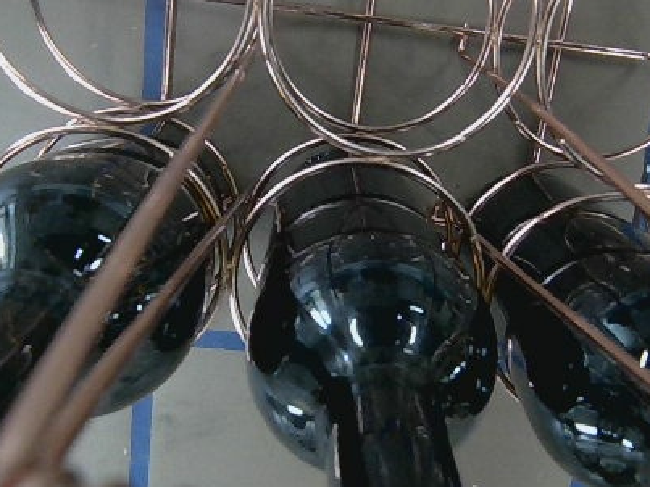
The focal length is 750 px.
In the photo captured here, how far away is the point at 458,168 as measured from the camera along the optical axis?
1.148ft

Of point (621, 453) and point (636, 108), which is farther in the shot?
point (636, 108)

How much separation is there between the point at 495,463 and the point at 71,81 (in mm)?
287

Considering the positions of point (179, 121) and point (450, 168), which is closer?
point (179, 121)

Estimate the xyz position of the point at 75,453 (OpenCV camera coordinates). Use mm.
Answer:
(-131, 110, 391)

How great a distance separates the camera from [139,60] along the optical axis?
33.7 cm

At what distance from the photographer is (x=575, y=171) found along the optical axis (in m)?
0.340

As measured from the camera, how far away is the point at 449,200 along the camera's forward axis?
0.240m

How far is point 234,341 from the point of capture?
1.229 ft

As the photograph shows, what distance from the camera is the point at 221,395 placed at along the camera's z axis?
38.3cm

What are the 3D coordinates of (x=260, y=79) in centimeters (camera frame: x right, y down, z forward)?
(-2.9, -7.4, 33.9)

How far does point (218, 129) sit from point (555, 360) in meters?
0.193

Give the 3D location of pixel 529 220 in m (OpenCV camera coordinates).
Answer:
(0.075, -0.009, 0.273)

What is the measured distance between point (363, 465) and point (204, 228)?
10.0 cm

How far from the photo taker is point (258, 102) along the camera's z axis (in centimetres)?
34.2

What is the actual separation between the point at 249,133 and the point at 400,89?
72mm

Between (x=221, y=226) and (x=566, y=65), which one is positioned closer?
(x=221, y=226)

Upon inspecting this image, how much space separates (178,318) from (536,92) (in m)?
0.213

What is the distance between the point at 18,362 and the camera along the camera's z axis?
159 mm

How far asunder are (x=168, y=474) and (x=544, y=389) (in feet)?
0.798

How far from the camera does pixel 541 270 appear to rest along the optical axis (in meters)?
0.246

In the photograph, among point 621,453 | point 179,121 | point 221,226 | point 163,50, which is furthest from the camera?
point 163,50

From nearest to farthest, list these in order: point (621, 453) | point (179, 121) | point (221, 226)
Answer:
point (621, 453) < point (221, 226) < point (179, 121)
